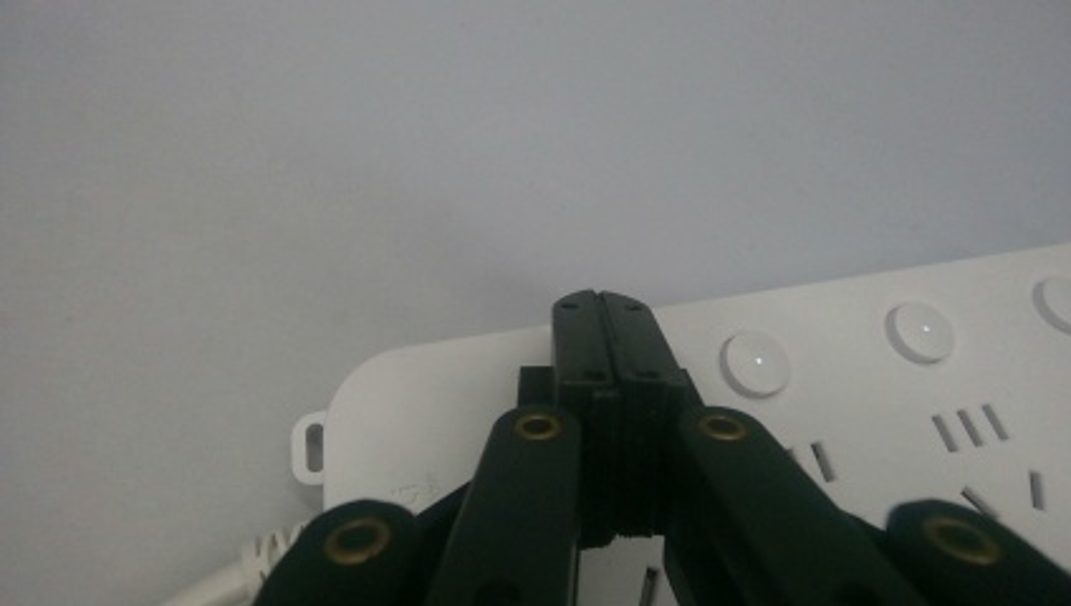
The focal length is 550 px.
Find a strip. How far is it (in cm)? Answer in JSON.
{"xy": [887, 380], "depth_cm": 12.3}
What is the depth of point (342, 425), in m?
0.111
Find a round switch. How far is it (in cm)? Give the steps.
Pixel: (756, 362)
Opposite edges: (728, 339), (778, 389)
Apparent size = sqrt((778 - 728)**2 + (389 - 339)**2) = 71 px
True size ~ 1.5 cm
Distance from the camera = focal length * true size / apparent size = 550 * 1.5 / 71 = 11.6 cm
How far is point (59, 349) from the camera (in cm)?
13.6
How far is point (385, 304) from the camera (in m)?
0.152
